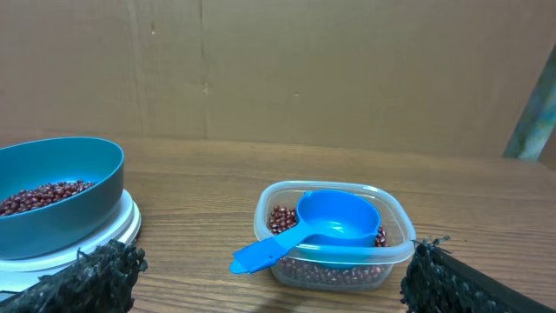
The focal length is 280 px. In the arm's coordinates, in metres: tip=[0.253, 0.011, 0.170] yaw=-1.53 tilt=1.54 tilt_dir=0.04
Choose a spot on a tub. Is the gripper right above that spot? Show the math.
Tub: pixel (334, 276)
Where the gripper would land: below the picture
Error right in the picture ≈ 0.063 m
Error up in the picture ≈ 0.122 m
Picture right, in the arm's axes = (cos(yaw), sin(yaw)) = (cos(-1.53), sin(-1.53)) = (0.041, -0.999)
Picture up, in the arm's axes = (-sin(yaw), cos(yaw)) = (0.999, 0.041)
Move = error right * picture right + error up * picture up = 0.063 * (0.041, -0.999) + 0.122 * (0.999, 0.041) = (0.124, -0.058) m
Goal = tip + move = (0.253, 0.011) + (0.124, -0.058) = (0.377, -0.047) m
Length of the move = sqrt(0.124^2 + (-0.058)^2) = 0.137 m
Lined up (within 0.02 m)? 0.137 >= 0.02, so no
